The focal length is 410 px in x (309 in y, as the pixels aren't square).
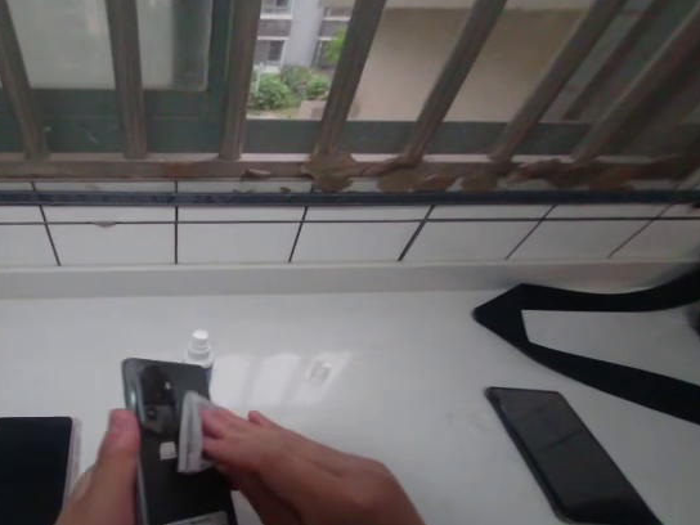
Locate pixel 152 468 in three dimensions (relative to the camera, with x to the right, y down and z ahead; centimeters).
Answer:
(-9.9, 14.6, 18.2)

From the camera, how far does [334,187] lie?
506mm

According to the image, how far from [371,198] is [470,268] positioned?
0.217 metres

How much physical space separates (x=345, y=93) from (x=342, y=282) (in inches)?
10.85

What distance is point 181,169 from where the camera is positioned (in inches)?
16.78

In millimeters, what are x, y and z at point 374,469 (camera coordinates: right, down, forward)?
(16, 154, 231)

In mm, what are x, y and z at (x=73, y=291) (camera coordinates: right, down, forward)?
(-339, 39, 448)

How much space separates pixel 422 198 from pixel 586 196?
19.6cm

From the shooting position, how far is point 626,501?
0.402 metres

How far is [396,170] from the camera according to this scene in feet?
1.726

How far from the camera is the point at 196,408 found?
229mm

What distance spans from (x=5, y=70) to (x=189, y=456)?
441mm

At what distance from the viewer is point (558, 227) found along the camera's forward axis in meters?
0.727

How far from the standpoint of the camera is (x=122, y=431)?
17.7 cm

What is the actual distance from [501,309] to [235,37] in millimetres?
518

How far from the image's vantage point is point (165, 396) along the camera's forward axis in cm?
22.1

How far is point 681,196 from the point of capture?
0.693 metres
